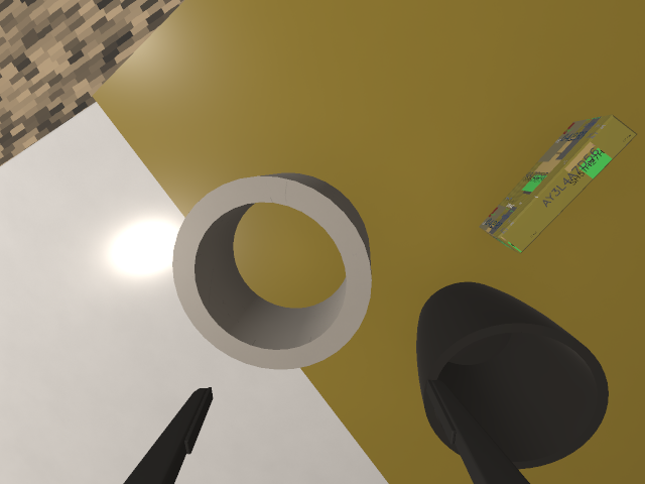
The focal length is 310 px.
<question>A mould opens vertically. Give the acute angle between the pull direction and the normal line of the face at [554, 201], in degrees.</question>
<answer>0°.</answer>
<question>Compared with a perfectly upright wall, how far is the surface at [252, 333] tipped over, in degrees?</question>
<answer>0°.</answer>
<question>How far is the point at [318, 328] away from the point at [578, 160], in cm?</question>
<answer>14.5 centimeters.</answer>
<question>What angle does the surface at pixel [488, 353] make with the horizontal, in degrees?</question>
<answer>1°.</answer>
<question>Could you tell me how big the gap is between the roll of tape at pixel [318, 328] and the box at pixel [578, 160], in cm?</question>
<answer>6.3 centimeters.</answer>
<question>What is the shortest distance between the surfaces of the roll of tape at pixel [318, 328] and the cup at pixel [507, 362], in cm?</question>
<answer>3.2 centimeters.</answer>
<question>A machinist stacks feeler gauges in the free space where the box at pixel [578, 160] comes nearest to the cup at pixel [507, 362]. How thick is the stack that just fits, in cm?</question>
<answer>2.2 centimeters.</answer>
